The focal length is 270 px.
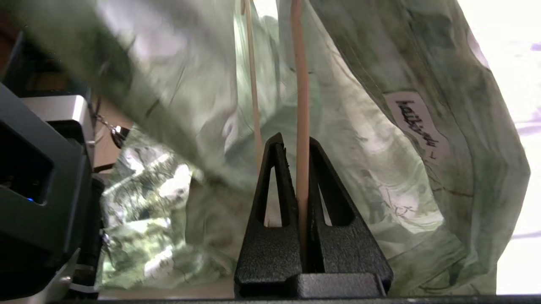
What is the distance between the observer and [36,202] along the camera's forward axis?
0.346 metres

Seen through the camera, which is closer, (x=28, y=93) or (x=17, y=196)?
(x=17, y=196)

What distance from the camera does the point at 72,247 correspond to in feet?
1.282

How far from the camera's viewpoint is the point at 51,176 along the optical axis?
37.0 cm

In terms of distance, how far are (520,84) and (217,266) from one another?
46.6 cm

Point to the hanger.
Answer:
[301, 105]

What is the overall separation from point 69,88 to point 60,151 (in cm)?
15.7

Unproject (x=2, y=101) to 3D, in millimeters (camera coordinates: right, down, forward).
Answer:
(-295, -57, 295)

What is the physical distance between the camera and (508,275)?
0.843 ft

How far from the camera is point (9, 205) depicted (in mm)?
292

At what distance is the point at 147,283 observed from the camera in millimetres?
319

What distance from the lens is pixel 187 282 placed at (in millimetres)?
321

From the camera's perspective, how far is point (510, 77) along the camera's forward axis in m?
0.374

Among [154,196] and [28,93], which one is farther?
[28,93]

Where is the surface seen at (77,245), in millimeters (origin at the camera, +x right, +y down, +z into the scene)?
(-294, 141, 408)

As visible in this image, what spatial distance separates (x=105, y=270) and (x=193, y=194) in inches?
6.32

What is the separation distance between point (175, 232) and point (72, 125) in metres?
0.284
